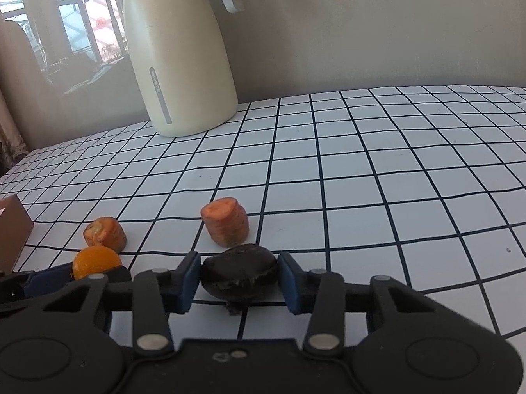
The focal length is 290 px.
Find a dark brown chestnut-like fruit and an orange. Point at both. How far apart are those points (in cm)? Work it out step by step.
Dark brown chestnut-like fruit: at (238, 275), depth ≈ 12.5 cm
Orange: at (93, 259), depth ≈ 17.2 cm
Difference in the image plane ≈ 9.7 cm
Depth difference = 17.2 − 12.5 = 4.7 cm
Total distance = √(difference in the image plane² + depth difference²) = √(9.7² + 4.7²) = 10.8 cm
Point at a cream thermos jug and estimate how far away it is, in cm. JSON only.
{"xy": [178, 53], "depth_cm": 32.6}
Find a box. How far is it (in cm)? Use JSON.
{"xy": [11, 224], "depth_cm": 24.1}
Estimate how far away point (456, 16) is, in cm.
31.1
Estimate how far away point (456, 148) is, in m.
0.228
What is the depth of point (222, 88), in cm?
37.4
